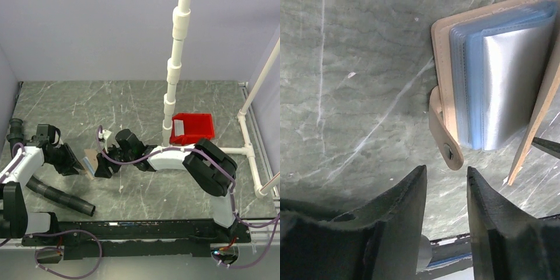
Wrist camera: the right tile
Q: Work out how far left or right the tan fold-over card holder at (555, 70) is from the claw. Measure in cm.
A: 6.6 to the right
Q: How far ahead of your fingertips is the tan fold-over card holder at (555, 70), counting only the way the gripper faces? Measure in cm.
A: 5.0
